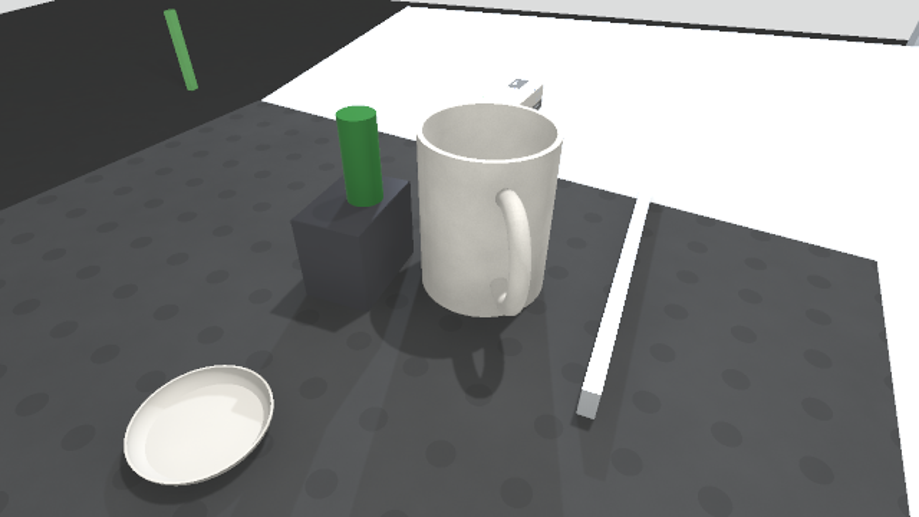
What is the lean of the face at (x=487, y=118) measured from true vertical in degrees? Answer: 0 degrees
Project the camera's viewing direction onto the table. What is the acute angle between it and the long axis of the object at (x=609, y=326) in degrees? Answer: 22 degrees
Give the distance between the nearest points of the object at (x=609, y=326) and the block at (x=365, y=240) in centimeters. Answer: 12.4 cm
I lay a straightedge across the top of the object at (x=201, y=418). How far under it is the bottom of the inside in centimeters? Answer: 0.7 cm
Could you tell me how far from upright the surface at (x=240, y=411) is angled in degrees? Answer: 90 degrees
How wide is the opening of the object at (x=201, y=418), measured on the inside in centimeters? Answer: 5.9 cm
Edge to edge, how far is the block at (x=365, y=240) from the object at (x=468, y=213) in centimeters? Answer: 1.2 cm
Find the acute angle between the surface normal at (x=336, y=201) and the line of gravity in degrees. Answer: 0 degrees
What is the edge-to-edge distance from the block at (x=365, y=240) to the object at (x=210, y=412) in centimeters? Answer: 6.4 cm
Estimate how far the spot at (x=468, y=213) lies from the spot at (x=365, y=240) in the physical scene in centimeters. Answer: 5.8 cm
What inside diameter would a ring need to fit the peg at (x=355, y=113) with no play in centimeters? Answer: 2.0 cm
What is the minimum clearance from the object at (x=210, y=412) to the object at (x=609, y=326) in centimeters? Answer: 13.8 cm
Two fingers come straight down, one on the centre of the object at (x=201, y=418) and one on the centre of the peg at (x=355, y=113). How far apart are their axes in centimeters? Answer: 13.1 cm
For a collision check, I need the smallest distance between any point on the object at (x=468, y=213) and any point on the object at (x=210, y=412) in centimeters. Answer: 10.2 cm
